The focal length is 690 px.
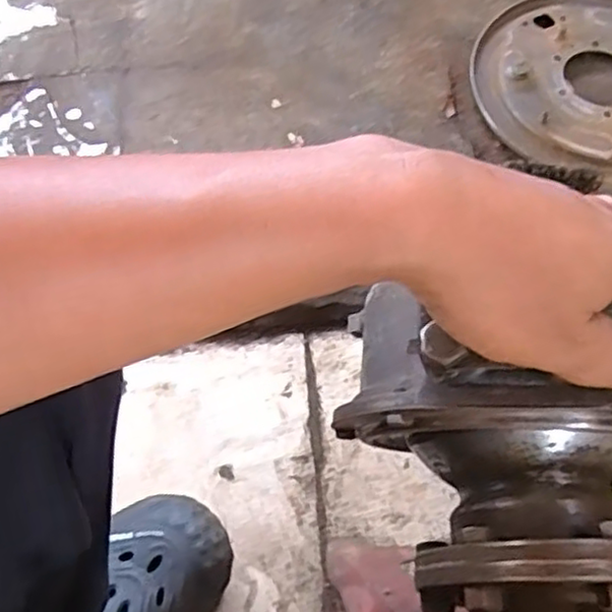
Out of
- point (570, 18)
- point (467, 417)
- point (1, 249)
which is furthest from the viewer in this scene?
point (570, 18)

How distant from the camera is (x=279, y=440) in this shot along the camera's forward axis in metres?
0.663

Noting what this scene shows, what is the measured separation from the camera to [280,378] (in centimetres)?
68.6

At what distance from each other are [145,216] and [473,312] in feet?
0.355

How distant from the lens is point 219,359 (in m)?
0.694

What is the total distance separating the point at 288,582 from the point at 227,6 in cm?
66.8

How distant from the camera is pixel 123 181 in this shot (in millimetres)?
213

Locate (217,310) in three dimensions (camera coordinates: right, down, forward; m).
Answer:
(-0.029, 0.001, 0.221)

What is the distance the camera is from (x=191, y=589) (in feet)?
1.851

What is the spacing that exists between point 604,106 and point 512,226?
656 mm

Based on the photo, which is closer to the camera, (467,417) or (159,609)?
(467,417)

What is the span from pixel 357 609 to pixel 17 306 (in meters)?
0.442

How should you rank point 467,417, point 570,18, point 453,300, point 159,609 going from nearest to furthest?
point 453,300 < point 467,417 < point 159,609 < point 570,18

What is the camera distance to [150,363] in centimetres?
68.6

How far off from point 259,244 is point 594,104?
70.3 cm

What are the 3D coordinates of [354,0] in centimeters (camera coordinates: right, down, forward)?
(6.1, -39.1, 85.3)

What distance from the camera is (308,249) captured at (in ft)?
0.685

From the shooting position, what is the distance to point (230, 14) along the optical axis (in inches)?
33.44

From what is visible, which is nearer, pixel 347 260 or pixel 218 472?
pixel 347 260

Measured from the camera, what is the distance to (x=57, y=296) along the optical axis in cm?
20.5

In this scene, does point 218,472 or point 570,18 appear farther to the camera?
point 570,18

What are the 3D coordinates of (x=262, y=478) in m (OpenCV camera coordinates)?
(-0.040, 0.158, 0.650)

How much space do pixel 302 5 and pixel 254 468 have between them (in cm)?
57.4
